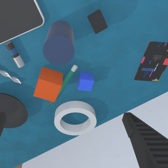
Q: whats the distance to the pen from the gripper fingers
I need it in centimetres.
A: 20.5cm
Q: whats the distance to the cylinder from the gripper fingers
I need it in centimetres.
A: 11.8cm
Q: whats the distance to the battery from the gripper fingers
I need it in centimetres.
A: 20.5cm
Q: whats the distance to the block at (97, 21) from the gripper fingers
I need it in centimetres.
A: 17.9cm
